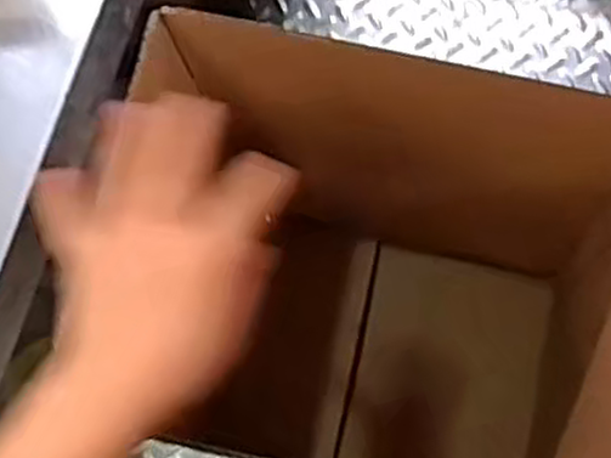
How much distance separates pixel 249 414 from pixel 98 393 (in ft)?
1.812

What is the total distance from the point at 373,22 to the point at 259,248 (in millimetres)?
717

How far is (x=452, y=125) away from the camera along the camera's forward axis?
61.9 centimetres

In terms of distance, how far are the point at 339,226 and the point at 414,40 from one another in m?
0.280

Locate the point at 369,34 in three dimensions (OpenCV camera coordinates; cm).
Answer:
(8.3, -24.2, 110.8)

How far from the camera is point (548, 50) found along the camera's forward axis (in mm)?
1068

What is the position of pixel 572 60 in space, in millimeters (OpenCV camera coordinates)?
(331, -209, 1065)

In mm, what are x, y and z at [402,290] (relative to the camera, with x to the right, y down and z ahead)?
(109, 68, 970)

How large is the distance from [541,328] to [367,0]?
47.3 cm

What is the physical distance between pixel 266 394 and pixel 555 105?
52.5 centimetres

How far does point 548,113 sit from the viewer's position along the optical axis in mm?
562

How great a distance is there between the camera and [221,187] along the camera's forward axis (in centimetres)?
46.9

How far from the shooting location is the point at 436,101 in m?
0.608

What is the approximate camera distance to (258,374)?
0.968 metres

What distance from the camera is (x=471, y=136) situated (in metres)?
0.619

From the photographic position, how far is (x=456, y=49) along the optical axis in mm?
1094

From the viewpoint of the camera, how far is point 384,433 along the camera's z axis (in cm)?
91.7

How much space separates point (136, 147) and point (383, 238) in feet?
1.757
